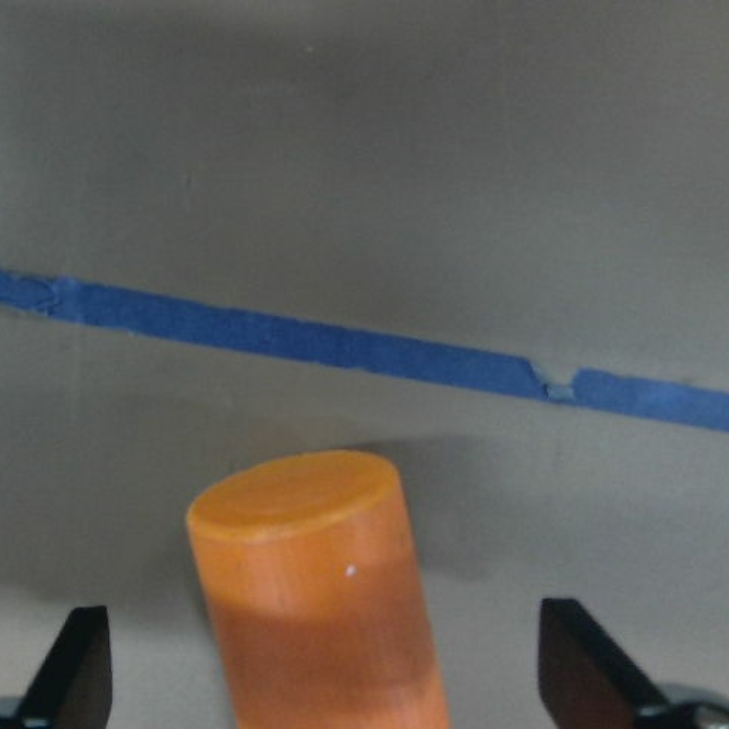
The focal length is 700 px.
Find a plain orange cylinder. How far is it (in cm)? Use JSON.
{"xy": [301, 539], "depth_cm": 13.4}
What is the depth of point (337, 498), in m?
0.14
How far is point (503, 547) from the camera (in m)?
0.18
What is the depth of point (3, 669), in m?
0.17
